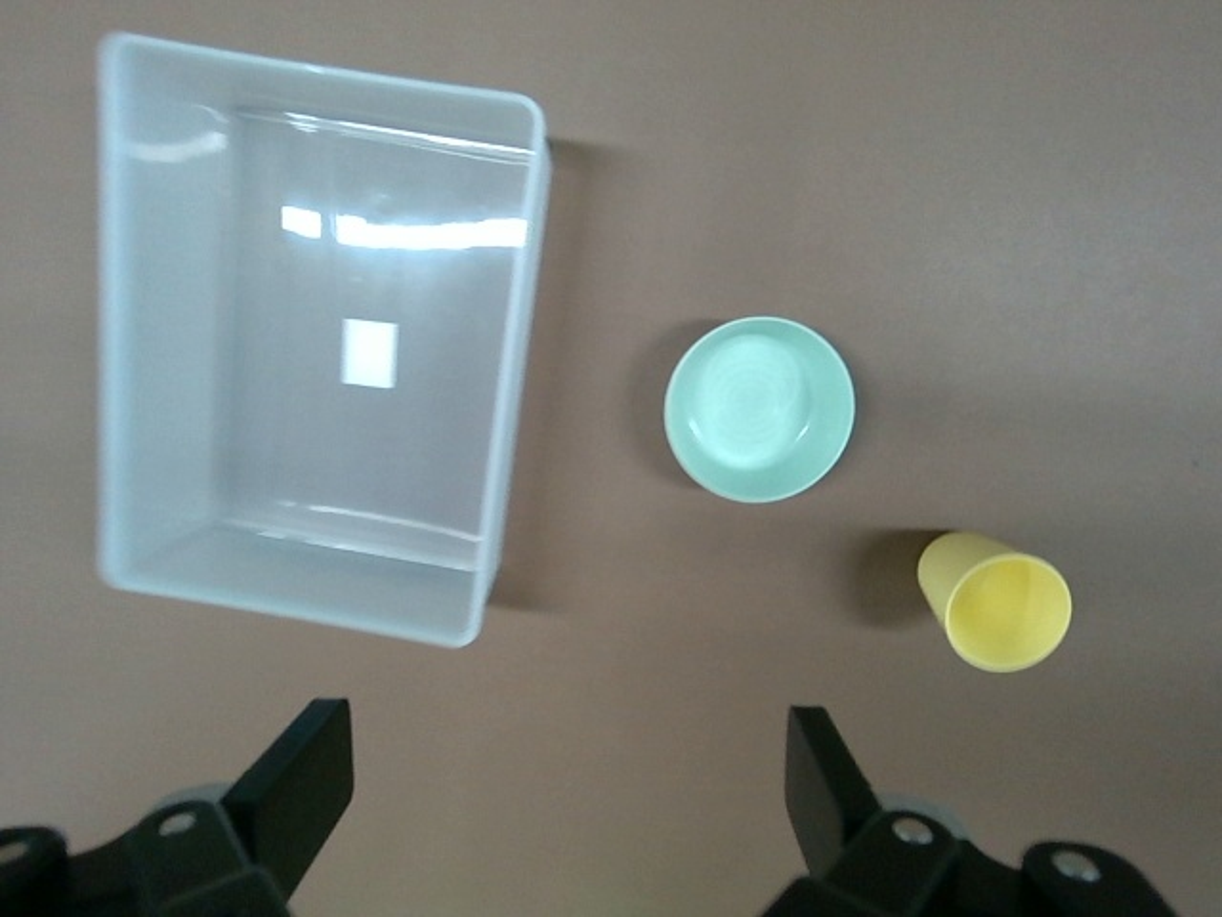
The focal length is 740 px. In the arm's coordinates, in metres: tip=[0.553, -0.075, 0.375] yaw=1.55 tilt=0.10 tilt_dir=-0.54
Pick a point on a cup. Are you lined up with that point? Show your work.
Cup: at (999, 600)
Where the gripper would land: (629, 460)
Error right in the picture ~ 0.256 m
Error up in the picture ~ -0.098 m
Picture right, in the arm's axes = (cos(yaw), sin(yaw)) = (cos(1.55), sin(1.55)) = (0.021, 1.000)
Picture up, in the arm's axes = (-sin(yaw), cos(yaw)) = (-1.000, 0.021)
Move = error right * picture right + error up * picture up = 0.256 * (0.021, 1.000) + (-0.098) * (-1.000, 0.021) = (0.103, 0.254) m
New position = tip + move = (0.553, -0.075) + (0.103, 0.254) = (0.656, 0.179) m
Distance to move = sqrt(0.103**2 + 0.254**2) = 0.274 m
Lined up (within 0.02 m)? 0.274 >= 0.02, so no
